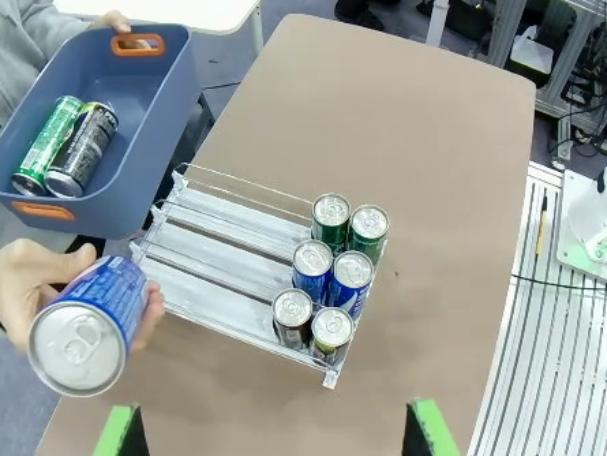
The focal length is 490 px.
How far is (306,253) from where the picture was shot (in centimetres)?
62.6

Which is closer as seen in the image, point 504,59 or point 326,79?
point 326,79

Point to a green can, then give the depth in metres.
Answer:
[47,146], 0.536 metres

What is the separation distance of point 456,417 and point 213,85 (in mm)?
1886

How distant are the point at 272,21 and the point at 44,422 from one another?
2154 mm

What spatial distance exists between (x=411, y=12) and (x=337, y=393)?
237.2 cm

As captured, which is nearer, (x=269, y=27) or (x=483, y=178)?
(x=483, y=178)

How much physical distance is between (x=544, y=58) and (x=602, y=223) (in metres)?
1.43

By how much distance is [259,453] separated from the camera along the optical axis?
63.2 cm

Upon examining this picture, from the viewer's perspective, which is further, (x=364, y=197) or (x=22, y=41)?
(x=364, y=197)

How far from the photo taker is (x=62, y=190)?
1.766 feet

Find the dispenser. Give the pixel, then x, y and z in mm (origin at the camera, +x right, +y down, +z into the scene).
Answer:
(218,250), at (-135, 36, 778)

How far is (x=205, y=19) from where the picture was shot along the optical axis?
108.8 centimetres

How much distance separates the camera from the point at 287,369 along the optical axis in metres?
0.69

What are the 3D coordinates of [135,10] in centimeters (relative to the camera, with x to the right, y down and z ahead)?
(-42.2, -56.5, 112.6)

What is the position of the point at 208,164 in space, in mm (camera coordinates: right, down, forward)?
(-171, -116, 869)

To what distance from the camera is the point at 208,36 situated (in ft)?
7.68

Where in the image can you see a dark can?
(82, 149)

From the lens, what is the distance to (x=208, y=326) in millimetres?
721

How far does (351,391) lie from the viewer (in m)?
0.68
